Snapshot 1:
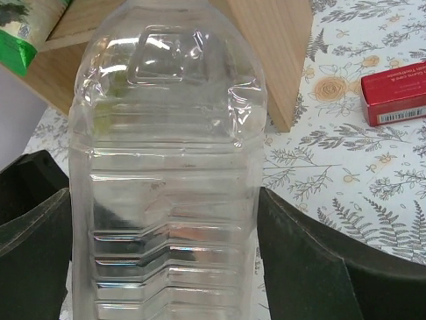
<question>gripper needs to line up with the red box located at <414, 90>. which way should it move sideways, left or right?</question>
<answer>right</answer>
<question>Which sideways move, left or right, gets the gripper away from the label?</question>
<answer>left</answer>
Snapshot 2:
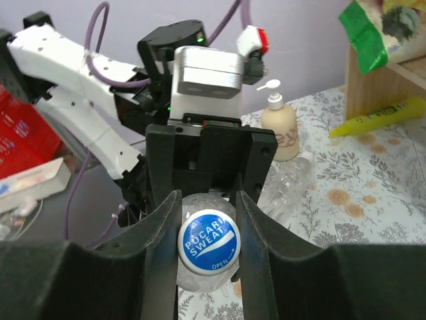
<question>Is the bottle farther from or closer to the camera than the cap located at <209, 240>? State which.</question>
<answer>farther</answer>
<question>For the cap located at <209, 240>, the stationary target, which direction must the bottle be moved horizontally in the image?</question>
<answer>left</answer>
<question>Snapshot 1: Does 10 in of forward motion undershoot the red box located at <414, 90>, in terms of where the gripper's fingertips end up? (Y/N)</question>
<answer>N</answer>
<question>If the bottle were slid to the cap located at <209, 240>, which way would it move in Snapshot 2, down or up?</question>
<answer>down</answer>
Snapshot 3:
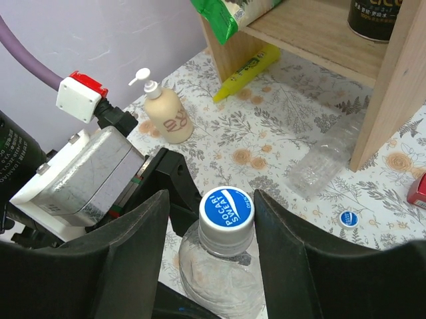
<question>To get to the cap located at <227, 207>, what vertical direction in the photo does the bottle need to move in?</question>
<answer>down</answer>
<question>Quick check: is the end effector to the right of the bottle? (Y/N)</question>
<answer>Y</answer>
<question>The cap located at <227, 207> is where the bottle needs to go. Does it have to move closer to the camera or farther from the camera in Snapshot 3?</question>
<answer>closer</answer>
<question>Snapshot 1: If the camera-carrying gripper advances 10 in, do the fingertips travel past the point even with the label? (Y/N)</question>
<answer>Y</answer>
